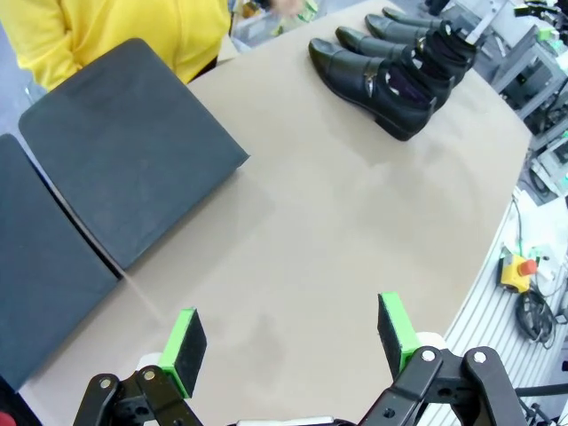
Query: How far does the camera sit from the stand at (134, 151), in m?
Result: Close to 0.358 metres.
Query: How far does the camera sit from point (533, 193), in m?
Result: Close to 1.937 metres.
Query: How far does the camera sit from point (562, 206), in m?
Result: Close to 0.613 metres.
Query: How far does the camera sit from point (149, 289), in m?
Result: Close to 0.387 metres.
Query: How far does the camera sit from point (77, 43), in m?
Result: Close to 0.420 metres.
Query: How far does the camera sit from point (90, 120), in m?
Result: Close to 0.339 metres.
